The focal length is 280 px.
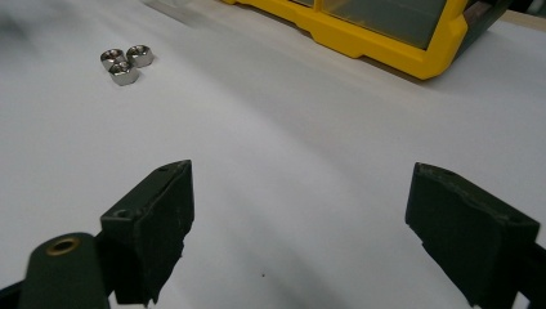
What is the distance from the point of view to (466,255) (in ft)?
0.24

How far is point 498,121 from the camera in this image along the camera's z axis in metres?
0.21

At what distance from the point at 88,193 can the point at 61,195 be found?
1.9 centimetres

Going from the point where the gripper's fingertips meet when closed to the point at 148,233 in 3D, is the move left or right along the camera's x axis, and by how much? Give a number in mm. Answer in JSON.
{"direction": "left", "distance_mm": 39}

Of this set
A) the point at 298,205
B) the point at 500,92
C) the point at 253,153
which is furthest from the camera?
the point at 500,92

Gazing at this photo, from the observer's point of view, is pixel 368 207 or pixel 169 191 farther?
pixel 368 207

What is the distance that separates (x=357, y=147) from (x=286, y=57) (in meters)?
0.13

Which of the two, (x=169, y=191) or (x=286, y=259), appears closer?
(x=169, y=191)

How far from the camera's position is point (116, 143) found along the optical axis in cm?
21.3

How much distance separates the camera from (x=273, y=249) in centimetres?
15.4

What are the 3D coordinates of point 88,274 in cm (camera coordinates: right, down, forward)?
(-3.4, 2.2, 5.2)

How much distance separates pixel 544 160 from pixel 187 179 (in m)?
0.23

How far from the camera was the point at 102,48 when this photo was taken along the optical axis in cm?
30.9

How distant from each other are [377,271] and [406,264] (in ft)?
0.05

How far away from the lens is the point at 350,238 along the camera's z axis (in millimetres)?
155

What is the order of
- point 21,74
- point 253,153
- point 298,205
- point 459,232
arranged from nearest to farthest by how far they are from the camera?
point 459,232, point 298,205, point 253,153, point 21,74

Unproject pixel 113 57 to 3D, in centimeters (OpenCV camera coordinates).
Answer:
(-15.3, -9.4, 26.9)

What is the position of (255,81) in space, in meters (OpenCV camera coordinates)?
(-0.015, -0.066, 0.253)

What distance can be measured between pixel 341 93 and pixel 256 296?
0.17 m

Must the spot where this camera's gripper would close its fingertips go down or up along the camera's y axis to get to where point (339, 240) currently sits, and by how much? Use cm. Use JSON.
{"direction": "down", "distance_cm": 4.1}

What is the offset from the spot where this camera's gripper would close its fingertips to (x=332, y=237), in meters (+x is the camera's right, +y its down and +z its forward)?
(0.025, 0.040, 0.044)

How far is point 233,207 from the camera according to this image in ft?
0.56

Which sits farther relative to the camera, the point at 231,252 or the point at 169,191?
the point at 231,252

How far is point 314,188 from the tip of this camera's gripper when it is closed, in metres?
0.07

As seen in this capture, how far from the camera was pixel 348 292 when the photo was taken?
13.8cm

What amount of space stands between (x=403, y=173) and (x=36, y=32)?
43.8 centimetres

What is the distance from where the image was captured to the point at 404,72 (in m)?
0.25
